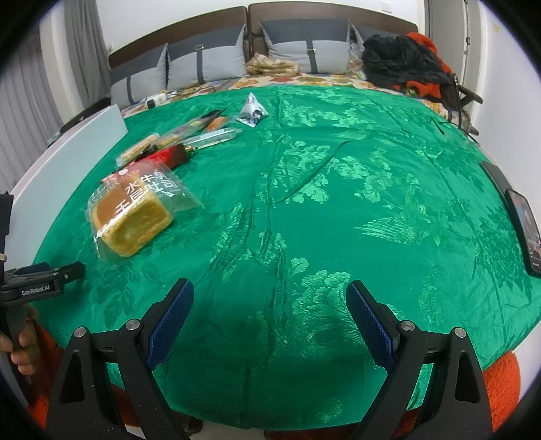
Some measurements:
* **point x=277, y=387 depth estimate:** 10.2 cm
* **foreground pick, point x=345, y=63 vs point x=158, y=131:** point x=158, y=131
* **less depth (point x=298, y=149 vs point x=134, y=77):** point x=298, y=149
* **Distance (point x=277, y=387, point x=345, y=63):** 148.3 cm
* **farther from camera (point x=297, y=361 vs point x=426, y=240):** point x=426, y=240
